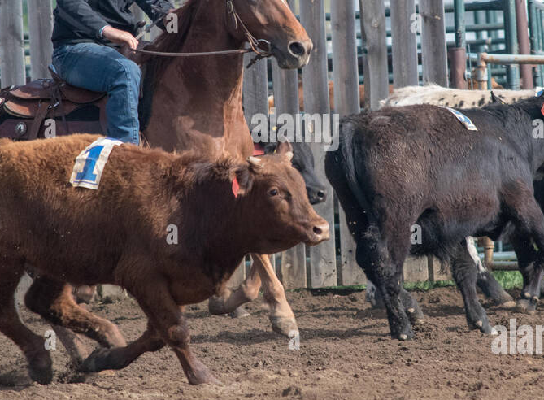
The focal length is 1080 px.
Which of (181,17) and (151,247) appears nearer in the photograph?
(151,247)

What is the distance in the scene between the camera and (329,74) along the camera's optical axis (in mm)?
10131

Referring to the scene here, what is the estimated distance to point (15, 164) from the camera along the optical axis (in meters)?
5.51

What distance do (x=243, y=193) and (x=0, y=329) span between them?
1.53 m

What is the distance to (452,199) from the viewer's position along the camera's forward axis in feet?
22.6

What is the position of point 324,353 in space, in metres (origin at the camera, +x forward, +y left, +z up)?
(6.47, -0.32, -0.91)

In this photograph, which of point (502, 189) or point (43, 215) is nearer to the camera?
point (43, 215)

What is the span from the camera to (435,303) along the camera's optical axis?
8362 millimetres

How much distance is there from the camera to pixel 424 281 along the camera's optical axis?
919cm

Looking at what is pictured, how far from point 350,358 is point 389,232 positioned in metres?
0.90

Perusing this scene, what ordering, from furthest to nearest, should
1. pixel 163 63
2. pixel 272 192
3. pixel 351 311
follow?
1. pixel 351 311
2. pixel 163 63
3. pixel 272 192

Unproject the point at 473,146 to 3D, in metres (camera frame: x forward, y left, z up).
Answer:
(7.05, -1.32, 0.35)

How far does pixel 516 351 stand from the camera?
20.6 ft

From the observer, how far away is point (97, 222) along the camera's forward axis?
5.37 m

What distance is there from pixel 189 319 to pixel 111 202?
2.79 m

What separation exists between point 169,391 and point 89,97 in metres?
2.03

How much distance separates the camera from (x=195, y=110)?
259 inches

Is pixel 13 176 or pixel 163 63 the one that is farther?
pixel 163 63

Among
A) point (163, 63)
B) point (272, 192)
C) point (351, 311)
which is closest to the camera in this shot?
point (272, 192)

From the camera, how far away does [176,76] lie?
6643 millimetres

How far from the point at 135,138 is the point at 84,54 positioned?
0.62 m

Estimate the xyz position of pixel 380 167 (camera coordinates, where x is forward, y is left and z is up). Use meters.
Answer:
(6.80, -0.69, 0.21)

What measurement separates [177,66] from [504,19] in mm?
3932
